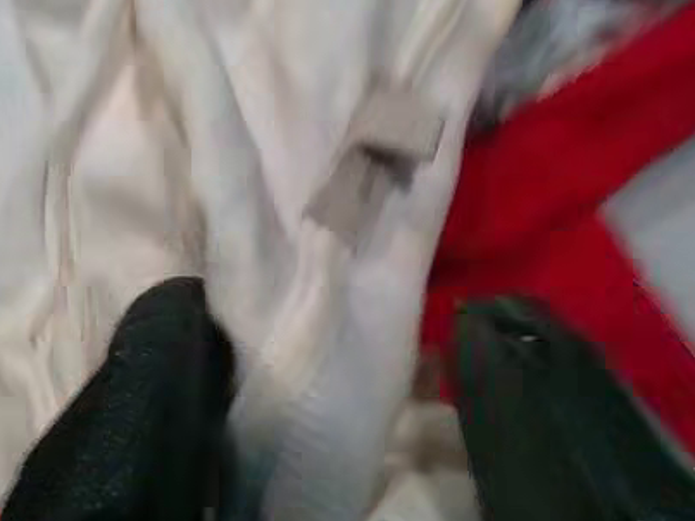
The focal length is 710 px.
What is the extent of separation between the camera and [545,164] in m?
0.153

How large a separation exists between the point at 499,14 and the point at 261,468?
128 mm

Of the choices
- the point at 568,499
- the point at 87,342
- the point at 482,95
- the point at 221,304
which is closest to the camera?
the point at 568,499

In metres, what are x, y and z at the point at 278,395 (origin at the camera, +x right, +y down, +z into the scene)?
(-0.008, 0.016, 0.083)

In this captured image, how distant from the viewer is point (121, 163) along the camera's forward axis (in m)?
0.135

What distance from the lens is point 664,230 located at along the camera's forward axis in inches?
6.11

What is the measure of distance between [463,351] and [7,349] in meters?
0.089

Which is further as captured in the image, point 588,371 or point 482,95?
point 482,95

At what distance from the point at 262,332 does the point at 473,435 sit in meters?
0.028

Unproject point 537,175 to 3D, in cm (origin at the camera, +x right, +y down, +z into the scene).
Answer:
(4.0, -1.8, 15.2)

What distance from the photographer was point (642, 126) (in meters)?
0.158

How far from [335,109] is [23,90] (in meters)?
0.067

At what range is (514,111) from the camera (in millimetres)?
161

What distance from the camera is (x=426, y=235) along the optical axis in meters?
0.130

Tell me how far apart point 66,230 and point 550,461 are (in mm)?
105

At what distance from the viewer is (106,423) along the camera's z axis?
2.55 inches

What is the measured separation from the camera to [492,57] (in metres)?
0.165

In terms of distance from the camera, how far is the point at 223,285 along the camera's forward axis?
91 millimetres

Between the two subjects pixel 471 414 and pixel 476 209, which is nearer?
pixel 471 414

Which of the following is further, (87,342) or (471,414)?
(87,342)

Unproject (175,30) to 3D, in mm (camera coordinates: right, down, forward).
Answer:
(-34, -46, 138)

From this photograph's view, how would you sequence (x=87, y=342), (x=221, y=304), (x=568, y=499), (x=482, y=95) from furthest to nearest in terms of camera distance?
(x=482, y=95)
(x=87, y=342)
(x=221, y=304)
(x=568, y=499)
